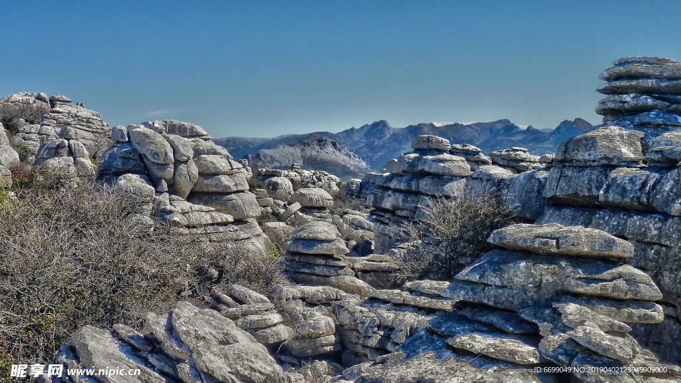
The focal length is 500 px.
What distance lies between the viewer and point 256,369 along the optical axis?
6270 millimetres

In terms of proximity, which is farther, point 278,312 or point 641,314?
point 278,312

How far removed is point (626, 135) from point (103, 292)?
35.0 feet

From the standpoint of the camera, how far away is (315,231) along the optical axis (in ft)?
44.0

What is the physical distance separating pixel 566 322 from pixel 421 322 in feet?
9.94

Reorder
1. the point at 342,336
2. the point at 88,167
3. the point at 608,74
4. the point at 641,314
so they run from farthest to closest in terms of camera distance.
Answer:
the point at 88,167 > the point at 608,74 > the point at 342,336 > the point at 641,314

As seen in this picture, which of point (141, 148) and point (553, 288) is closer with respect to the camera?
point (553, 288)

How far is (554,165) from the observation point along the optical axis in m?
11.2

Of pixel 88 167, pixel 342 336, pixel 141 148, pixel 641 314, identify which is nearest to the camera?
pixel 641 314

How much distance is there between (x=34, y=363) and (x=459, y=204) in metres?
9.69

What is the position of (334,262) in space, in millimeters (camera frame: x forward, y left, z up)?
(12961, 163, -1828)

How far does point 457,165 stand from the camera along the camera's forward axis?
19.3 meters

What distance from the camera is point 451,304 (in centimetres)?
889

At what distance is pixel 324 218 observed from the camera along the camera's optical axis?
2623 centimetres

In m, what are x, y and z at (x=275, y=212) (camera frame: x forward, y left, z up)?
(25.64, 3.31, -1.07)

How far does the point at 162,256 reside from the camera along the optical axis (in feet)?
33.4

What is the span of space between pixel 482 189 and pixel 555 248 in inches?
341

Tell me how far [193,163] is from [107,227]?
7428 mm

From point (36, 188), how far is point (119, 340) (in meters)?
10.8

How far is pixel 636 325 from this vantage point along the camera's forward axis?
305 inches

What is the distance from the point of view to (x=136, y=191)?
15.5 metres

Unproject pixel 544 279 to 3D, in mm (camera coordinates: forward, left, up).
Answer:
(6434, -2612, -1129)

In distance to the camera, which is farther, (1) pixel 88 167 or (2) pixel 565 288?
(1) pixel 88 167
